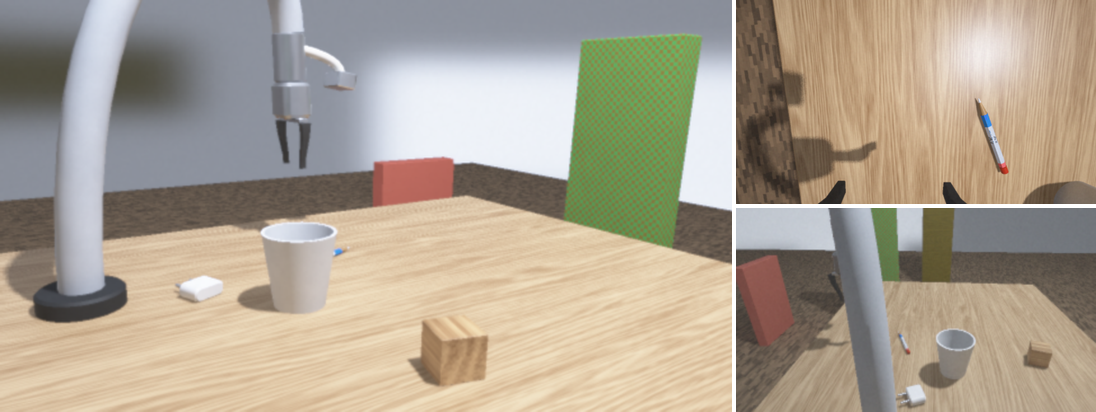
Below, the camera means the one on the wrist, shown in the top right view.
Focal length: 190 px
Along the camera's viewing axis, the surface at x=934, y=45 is 22 centimetres out.
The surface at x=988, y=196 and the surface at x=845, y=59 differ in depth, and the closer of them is the surface at x=845, y=59.
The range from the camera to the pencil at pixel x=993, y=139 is 24 centimetres.
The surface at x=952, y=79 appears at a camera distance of 23 centimetres.
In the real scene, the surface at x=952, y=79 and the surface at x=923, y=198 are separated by 16 centimetres, point to point.
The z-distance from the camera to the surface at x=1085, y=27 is 24 centimetres.
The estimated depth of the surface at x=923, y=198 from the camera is 26 centimetres.
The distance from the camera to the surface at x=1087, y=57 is 25 centimetres.
